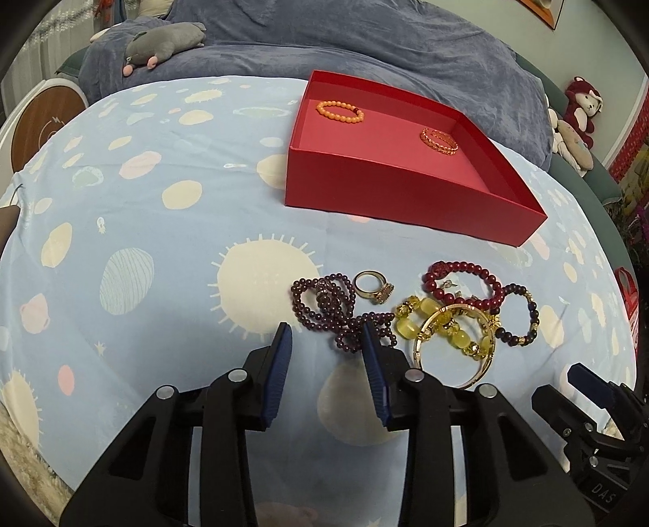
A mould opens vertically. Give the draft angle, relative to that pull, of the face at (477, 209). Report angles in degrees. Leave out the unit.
1
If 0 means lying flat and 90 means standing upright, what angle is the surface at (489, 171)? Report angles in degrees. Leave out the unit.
90
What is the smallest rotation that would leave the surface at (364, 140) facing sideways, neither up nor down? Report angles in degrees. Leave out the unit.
89
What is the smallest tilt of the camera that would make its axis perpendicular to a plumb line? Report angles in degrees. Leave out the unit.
55
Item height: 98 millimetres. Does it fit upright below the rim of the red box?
No
